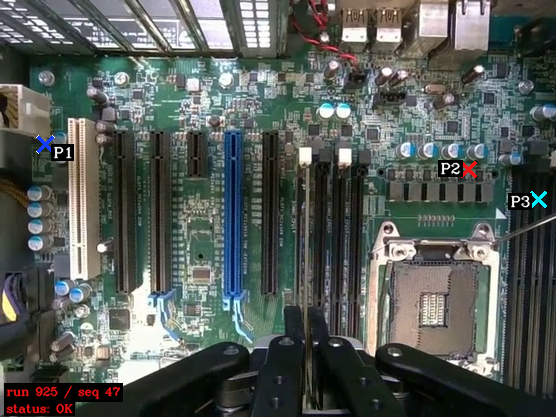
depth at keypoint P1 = 0.19 m
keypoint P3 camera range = 0.19 m
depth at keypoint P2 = 0.20 m
